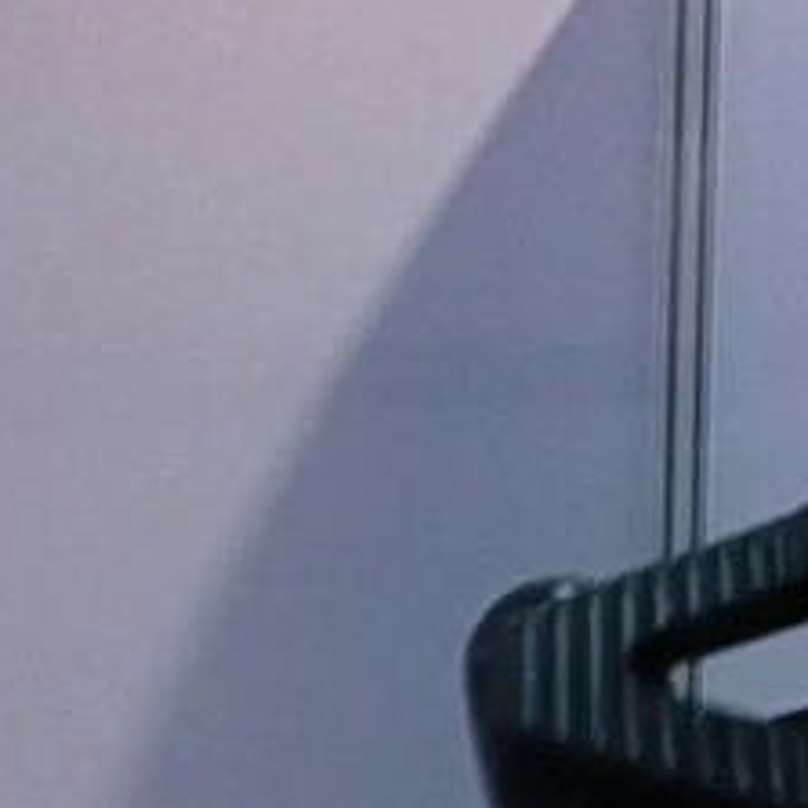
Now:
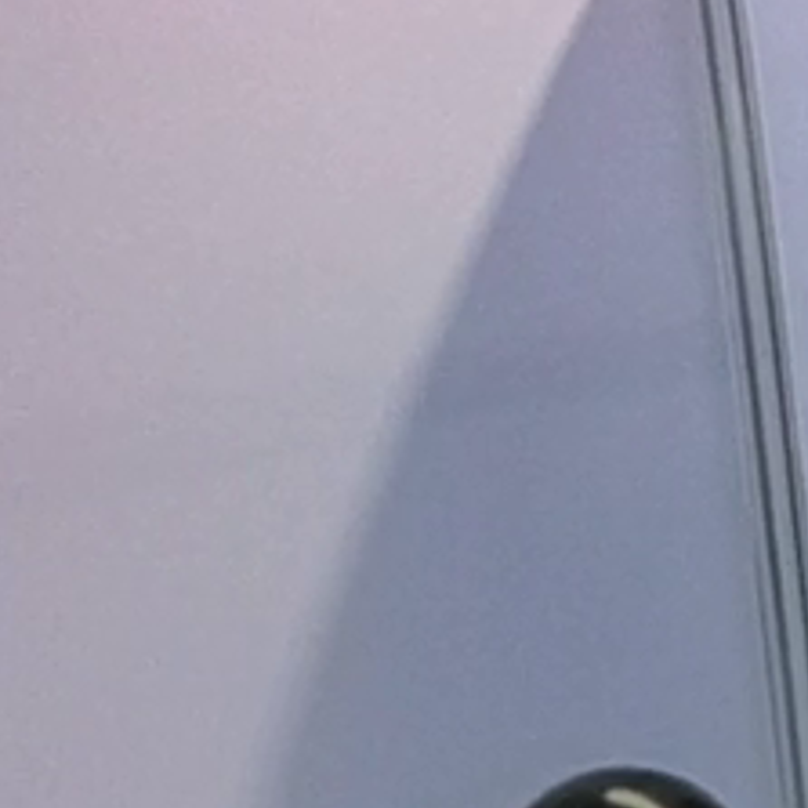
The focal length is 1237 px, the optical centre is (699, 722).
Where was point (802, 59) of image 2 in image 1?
[767, 108]
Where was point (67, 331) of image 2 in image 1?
[13, 264]
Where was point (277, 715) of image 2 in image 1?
[165, 688]
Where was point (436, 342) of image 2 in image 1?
[372, 334]
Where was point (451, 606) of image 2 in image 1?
[349, 602]
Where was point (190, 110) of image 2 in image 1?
[169, 61]
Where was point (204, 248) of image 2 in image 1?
[161, 202]
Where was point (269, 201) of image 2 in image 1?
[232, 165]
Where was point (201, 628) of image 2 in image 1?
[101, 589]
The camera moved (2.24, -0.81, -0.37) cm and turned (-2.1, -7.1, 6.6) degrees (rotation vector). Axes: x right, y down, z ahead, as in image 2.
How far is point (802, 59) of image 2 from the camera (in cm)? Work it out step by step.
Same point in image 1: (767, 108)
Lens distortion: too large to triangulate
Depth ≈ 79.8 cm
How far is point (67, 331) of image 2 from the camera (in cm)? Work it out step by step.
Same point in image 1: (13, 264)
Lens distortion: too large to triangulate
Depth ≈ 49.2 cm
